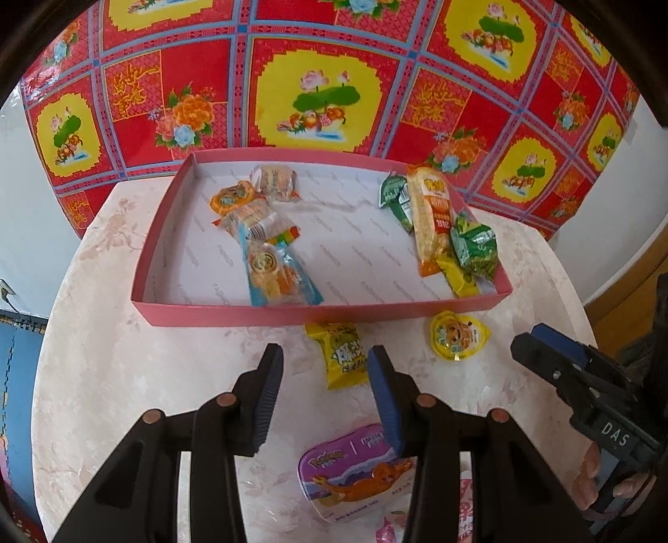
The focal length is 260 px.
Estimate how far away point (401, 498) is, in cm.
9.9
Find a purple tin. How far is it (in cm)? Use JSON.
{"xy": [355, 472], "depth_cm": 10.4}
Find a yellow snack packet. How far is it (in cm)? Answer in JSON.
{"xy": [340, 355], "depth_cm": 14.5}
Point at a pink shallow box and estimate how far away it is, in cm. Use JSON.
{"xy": [225, 313], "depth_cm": 13.5}
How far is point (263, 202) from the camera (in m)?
0.19
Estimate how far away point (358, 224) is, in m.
0.22
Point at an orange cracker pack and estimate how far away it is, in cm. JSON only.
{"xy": [432, 208], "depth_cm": 19.5}
